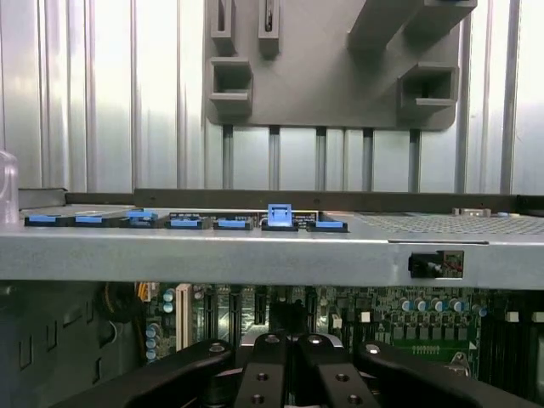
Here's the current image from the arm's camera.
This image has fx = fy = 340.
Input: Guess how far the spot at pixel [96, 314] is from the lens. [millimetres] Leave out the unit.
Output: 214
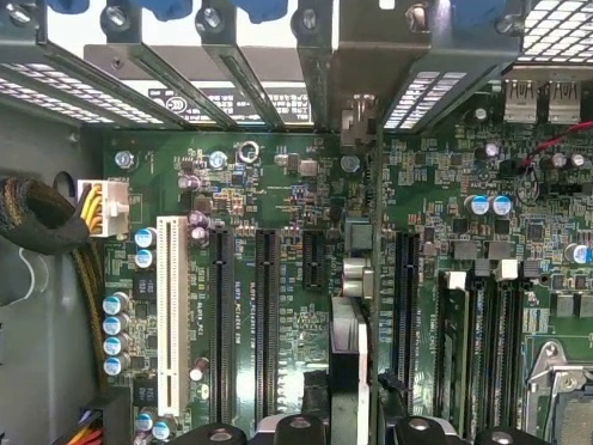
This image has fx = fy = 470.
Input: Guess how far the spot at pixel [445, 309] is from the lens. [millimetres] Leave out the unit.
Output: 204
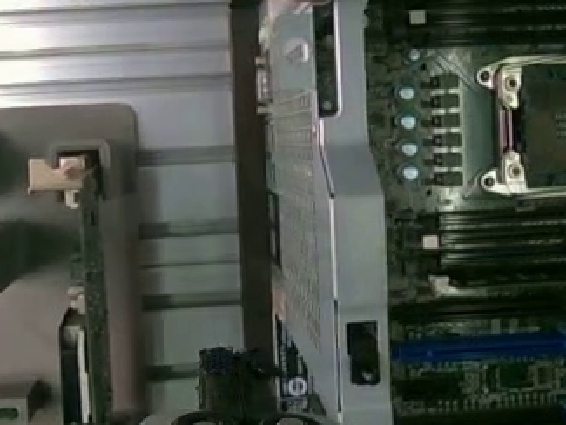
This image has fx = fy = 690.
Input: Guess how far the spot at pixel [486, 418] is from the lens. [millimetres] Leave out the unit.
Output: 391
